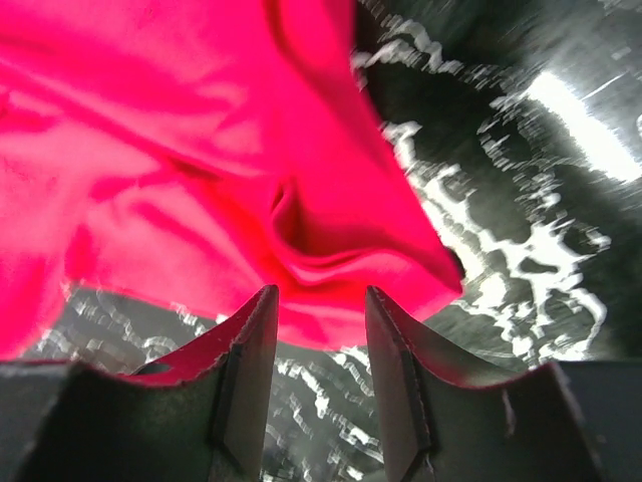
Camera distance of the spot at pixel (496, 291), in millimetres? Roughly is fine.
Answer:
198
Is the spot at pixel (190, 82) at a shallower depth than the spot at pixel (293, 389)?
Answer:
yes
Tell me how far into the scene the spot at pixel (241, 106) sits, measured from the camera. Measure in millimetres. Roughly is fine.
Answer:
195
